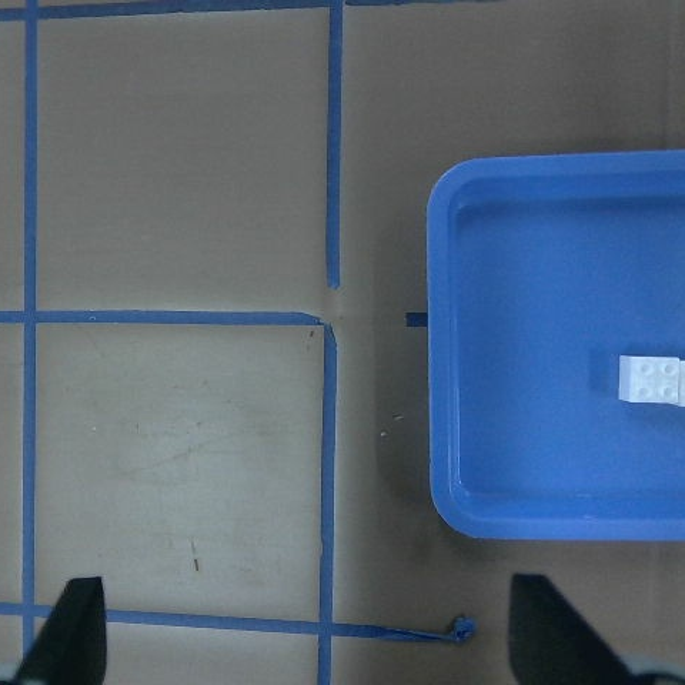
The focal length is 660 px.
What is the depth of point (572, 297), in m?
0.483
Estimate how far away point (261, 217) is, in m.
0.510
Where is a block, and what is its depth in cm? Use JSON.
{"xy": [650, 378], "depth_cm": 45.9}
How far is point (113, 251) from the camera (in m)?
0.525
